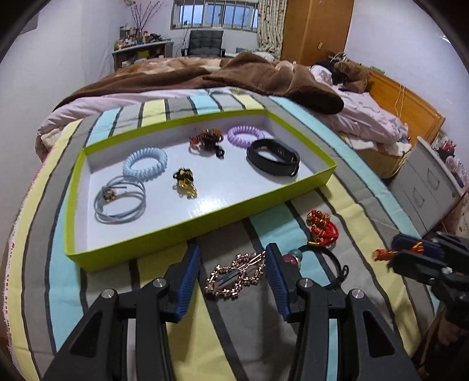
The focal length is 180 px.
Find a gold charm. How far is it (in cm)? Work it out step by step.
Position in the image: (185, 182)
Edge pixels: (179, 168), (195, 198)
Size in pixels = √((195 − 179)² + (198 − 168)²) = 34 px
Actual size ≈ 3.3 cm
Distance = focal length × actual size ÷ size in pixels = 180 × 3.3 ÷ 34 = 17.5 cm
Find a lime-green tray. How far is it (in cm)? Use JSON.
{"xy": [205, 215], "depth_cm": 12.3}
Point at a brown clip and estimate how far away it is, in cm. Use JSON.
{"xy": [207, 139], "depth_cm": 20.6}
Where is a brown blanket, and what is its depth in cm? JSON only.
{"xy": [264, 76], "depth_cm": 56.4}
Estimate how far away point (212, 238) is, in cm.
14.7
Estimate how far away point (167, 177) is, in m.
0.182
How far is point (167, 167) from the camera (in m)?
0.192
